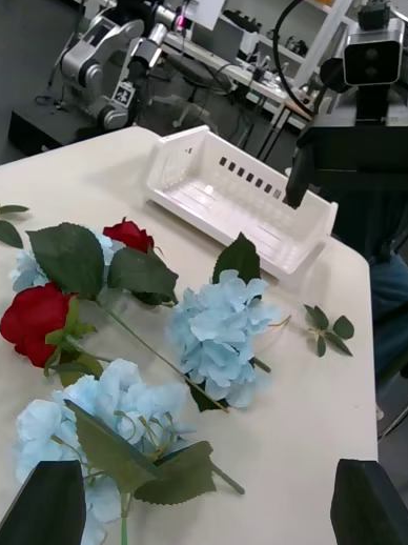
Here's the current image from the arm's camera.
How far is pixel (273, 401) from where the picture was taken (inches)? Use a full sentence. The estimated depth of pixel (273, 401) from the camera is 21.6 inches.
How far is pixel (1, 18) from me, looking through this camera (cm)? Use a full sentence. The estimated depth of pixel (1, 18) from the camera is 397.0 centimetres.
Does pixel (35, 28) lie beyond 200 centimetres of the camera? Yes
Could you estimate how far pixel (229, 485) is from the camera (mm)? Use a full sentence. The camera is separated from pixel (229, 485) by 430 millimetres.
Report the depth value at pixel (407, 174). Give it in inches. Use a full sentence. Relative to the camera, pixel (407, 174) sits at a depth of 13.8 inches.
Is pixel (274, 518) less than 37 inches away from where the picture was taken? Yes
